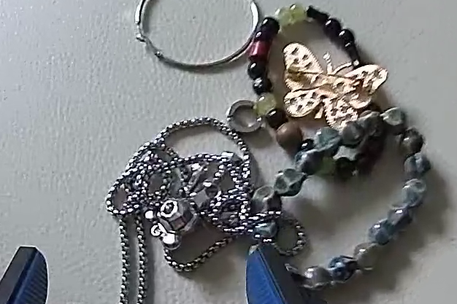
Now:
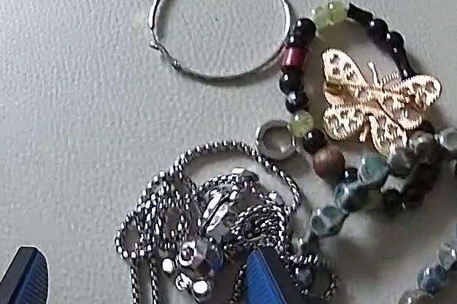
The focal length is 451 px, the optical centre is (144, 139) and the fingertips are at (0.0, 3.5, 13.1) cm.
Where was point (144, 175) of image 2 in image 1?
[131, 146]
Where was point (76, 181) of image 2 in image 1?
[71, 152]
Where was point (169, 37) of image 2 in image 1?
[152, 32]
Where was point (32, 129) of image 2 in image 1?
[30, 108]
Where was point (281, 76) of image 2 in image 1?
[249, 65]
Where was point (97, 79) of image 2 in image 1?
[90, 65]
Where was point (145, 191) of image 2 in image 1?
[132, 159]
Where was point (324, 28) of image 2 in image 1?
[286, 26]
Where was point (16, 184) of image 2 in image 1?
[16, 155]
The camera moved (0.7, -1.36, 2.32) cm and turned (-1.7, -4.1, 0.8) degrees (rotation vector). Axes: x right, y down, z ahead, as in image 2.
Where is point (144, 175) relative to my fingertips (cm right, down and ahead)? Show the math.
Same point in image 1: (131, 146)
Lens distortion: small
Corrected for the turn = (131, 146) rotated by (1.7, 4.1, -0.8) degrees = (163, 133)
Parallax in y = 133 - 175 = -42 px
Pixels from centre = 133 - 139 = -6 px
Depth = (focal length * move down - pixels from centre * move ahead) / parallax = (451 * (-1.36) - (-6) * 2.32) / (-42) = (-613.36 - (-13.92)) / (-42) = -599.44 / (-42) = 14.3 cm
Right of the camera = (x - centre x) * depth / focal length = (144 - 144) * 14.3 / 451 = 0.0 cm
Down from the camera = (y - centre y) * depth / focal length = (175 - 139) * 14.3 / 451 = 1.1 cm
From the fingertips = (right, down, depth) - fingertips = (0.0, 1.1, 14.3) - (0.0, 3.5, 13.1) = (0.0, -2.4, 1.2) cm
Between the fingers? no
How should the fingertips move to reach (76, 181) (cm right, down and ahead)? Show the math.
Same point in image 1: (71, 152)
Lens distortion: small
Corrected for the turn = (71, 152) rotated by (1.7, 4.1, -0.8) degrees = (104, 139)
Parallax in y = 139 - 181 = -42 px
Pixels from centre = 139 - 139 = 0 px
Depth = (focal length * move down - pixels from centre * move ahead) / parallax = (451 * (-1.36) - 0 * 2.32) / (-42) = (-613.36 - 0) / (-42) = -613.36 / (-42) = 14.6 cm
Right of the camera = (x - centre x) * depth / focal length = (76 - 144) * 14.6 / 451 = -2.2 cm
Down from the camera = (y - centre y) * depth / focal length = (181 - 139) * 14.6 / 451 = 1.4 cm
From the fingertips = (right, down, depth) - fingertips = (-2.2, 1.4, 14.6) - (0.0, 3.5, 13.1) = (-2.2, -2.1, 1.5) cm
Between the fingers? no
